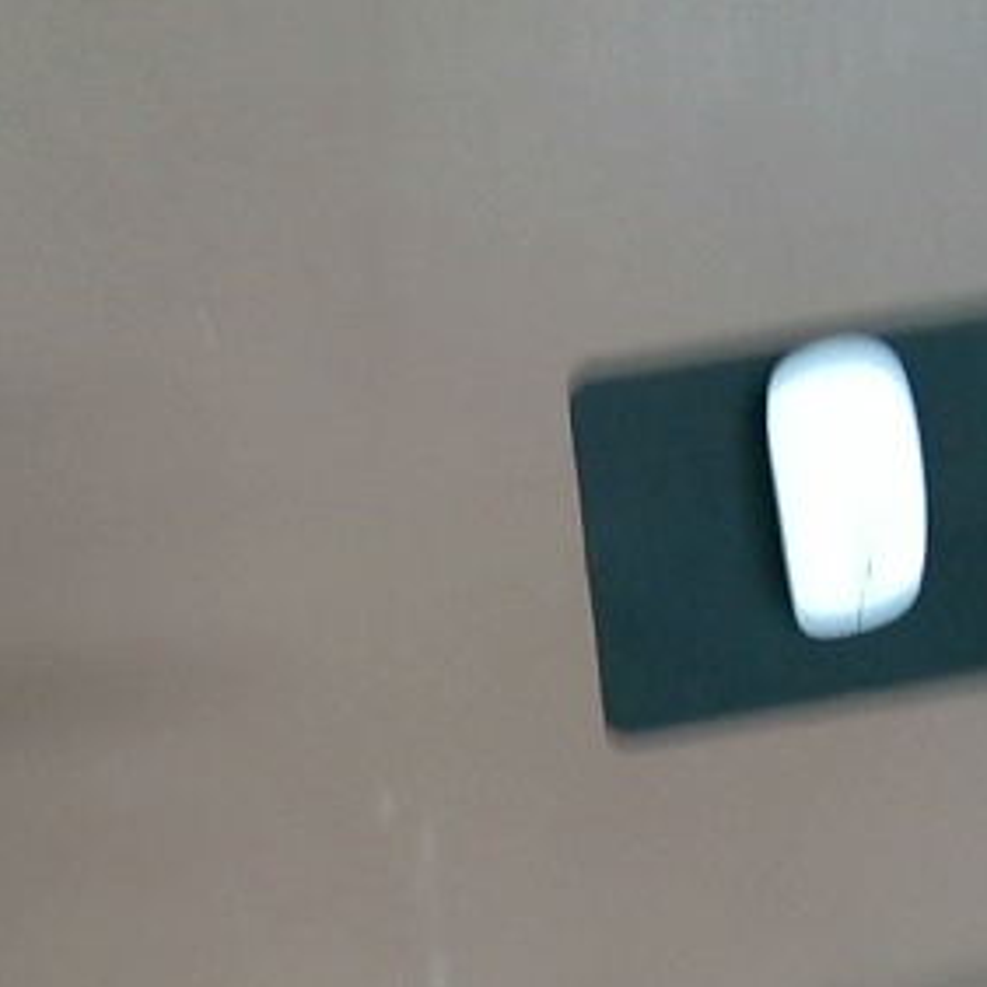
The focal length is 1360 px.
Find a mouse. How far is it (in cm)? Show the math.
Location: (845, 411)
Edge pixels: (778, 496), (923, 473)
Span in the image = √((923 - 778)² + (496 - 473)²) = 147 px
Physical span ≈ 5.9 cm
Distance from the camera = focal length · physical span / span in the image = 1360 · 5.9 / 147 = 54.6 cm
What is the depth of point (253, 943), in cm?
60.8
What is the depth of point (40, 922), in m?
0.596
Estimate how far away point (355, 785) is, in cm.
58.5
